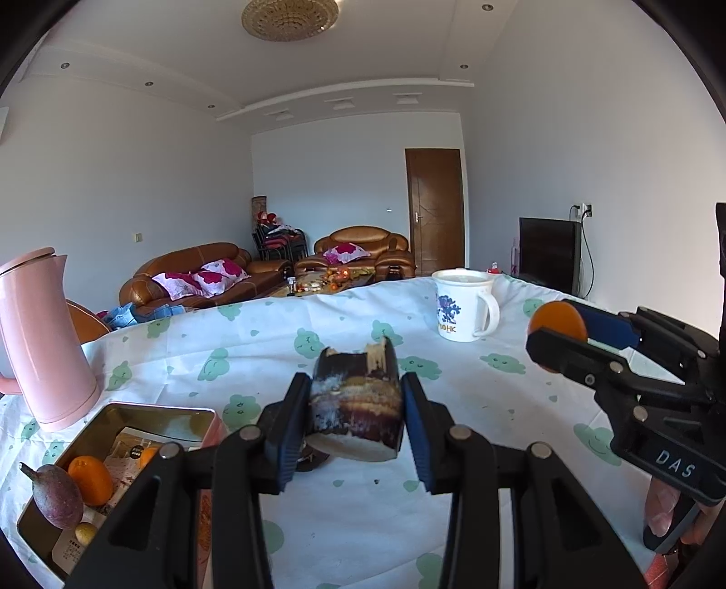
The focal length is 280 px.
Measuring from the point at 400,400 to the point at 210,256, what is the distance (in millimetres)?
3405

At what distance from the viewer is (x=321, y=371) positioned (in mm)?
105

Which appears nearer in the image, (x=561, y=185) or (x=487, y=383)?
(x=487, y=383)

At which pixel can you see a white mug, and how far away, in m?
(462,306), 0.377 m

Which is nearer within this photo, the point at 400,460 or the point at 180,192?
the point at 400,460

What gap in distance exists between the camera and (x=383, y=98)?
3142 mm

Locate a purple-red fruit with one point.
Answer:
(57, 496)

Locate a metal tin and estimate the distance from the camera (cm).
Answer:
[150,427], 20.5 cm

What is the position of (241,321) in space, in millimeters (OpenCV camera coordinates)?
(-181, 18, 415)

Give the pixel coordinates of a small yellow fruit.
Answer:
[85, 533]

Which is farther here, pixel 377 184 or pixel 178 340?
pixel 377 184

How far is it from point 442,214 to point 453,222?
0.706ft

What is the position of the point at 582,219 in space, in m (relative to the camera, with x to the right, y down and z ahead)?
(1.224, -0.489, 1.056)

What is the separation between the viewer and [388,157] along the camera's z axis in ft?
12.714

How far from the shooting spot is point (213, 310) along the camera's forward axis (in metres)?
0.416

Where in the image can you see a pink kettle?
(43,340)

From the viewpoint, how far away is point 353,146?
3.888 meters

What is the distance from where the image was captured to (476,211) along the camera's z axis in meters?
3.579

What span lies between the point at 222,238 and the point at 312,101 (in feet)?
7.860

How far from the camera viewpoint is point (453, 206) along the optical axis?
13.040 ft

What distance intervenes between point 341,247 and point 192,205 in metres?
2.079

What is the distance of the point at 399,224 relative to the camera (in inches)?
164.02
